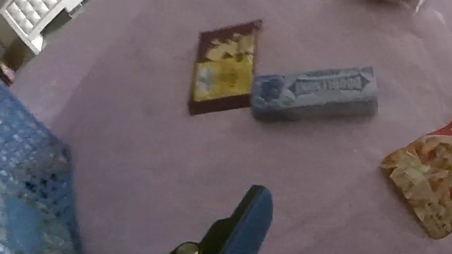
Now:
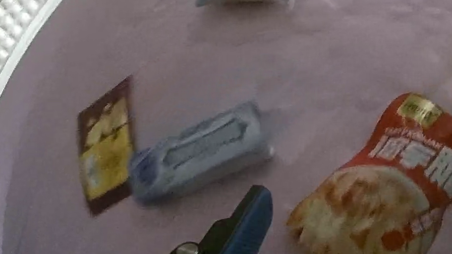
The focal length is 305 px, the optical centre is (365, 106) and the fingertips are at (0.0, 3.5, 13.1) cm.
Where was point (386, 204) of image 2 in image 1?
out of view
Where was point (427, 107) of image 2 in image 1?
out of view
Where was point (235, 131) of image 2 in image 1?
[357, 83]
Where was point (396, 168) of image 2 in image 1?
out of view
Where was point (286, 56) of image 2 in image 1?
[400, 46]
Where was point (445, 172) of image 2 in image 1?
out of view
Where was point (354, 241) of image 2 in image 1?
[430, 185]
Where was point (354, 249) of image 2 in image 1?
[429, 191]
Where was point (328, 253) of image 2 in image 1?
[410, 189]
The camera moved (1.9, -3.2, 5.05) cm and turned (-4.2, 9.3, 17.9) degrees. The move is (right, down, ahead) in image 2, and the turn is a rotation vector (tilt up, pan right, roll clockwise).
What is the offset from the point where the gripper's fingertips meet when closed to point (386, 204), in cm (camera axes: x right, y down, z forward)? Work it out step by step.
Match in image 1: out of view, so can't triangulate
Depth by eye ≈ 12.0 cm
Right of the camera ≈ 0.9 cm
Down from the camera ≈ 4.0 cm
Offset = (right, down, depth) - fingertips = (0.9, 4.0, 12.0) - (0.0, 3.5, 13.1) = (0.9, 0.5, -1.1) cm
Would the fingertips close on that exact spot? yes
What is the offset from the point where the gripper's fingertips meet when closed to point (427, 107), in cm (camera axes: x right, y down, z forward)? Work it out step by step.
Match in image 1: out of view, so can't triangulate
Depth by eye ≈ 14.3 cm
Right of the camera = (x - centre x) * depth / focal length = (427 - 365) * 14.3 / 305 = 2.9 cm
Down from the camera = (y - centre y) * depth / focal length = (107 - 106) * 14.3 / 305 = 0.0 cm
Offset = (right, down, depth) - fingertips = (2.9, 0.0, 14.3) - (0.0, 3.5, 13.1) = (2.9, -3.5, 1.2) cm
Would the fingertips close on that exact spot? no
